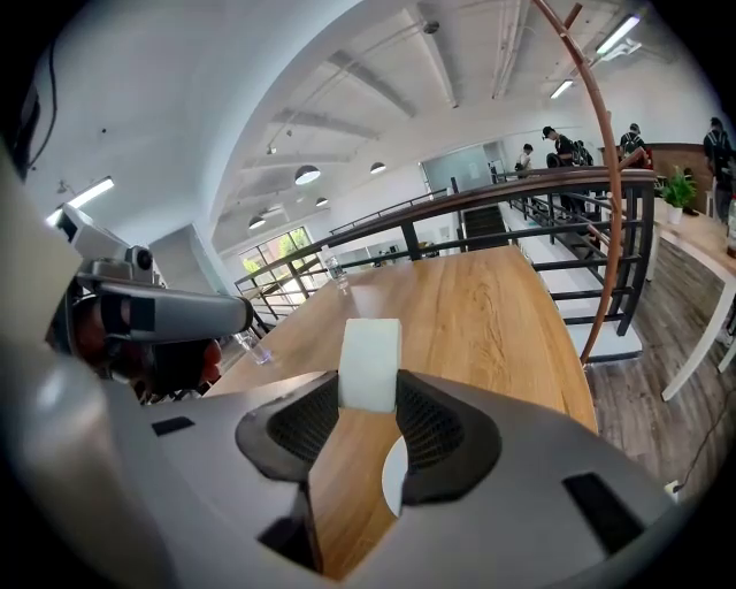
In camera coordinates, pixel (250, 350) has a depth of 0.5m.
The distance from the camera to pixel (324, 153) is 4.1m.
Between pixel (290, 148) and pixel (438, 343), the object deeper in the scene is pixel (290, 148).
